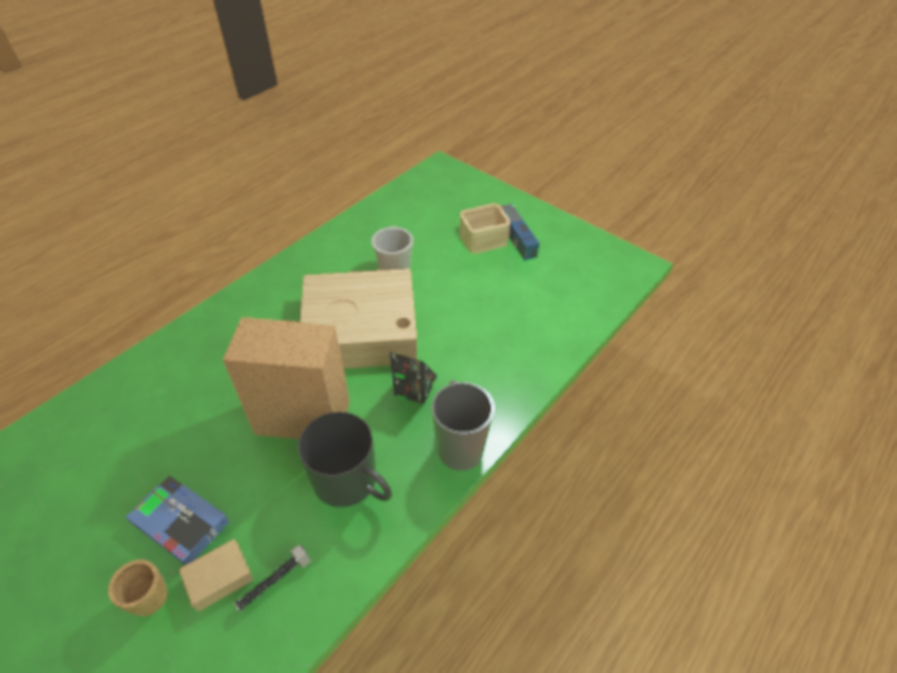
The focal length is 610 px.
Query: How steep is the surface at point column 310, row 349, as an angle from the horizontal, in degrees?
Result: 0
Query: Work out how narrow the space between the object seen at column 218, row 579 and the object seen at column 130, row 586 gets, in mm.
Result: 20
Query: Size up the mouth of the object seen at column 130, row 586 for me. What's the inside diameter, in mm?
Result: 46
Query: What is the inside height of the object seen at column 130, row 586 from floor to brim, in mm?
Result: 44
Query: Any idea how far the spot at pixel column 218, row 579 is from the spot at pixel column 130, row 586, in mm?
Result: 106
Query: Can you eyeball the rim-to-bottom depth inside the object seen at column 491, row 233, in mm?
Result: 47
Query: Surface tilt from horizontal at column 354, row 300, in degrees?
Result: 5
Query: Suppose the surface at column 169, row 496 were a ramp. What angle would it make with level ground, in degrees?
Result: 0
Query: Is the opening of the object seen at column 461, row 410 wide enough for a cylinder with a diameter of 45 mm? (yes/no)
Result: Yes
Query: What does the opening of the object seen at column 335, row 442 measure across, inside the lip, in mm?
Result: 92
